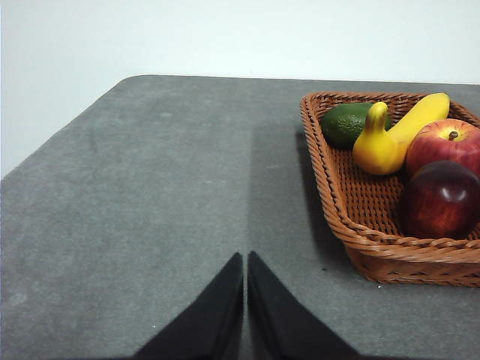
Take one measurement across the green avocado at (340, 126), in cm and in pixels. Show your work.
True size ~ 5.5 cm
Edge pixels: (333, 146), (349, 104)
Size in the image = sqrt((349 - 333)**2 + (146 - 104)**2) = 45 px
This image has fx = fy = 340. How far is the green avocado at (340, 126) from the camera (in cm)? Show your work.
Distance = focal length * true size / size in the image = 340 * 5.5 / 45 = 41.6 cm
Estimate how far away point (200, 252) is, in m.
0.29
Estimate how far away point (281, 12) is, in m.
0.64
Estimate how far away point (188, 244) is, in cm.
29.6
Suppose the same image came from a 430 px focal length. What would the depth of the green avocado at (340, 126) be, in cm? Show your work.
Distance = focal length * true size / size in the image = 430 * 5.5 / 45 = 52.6 cm
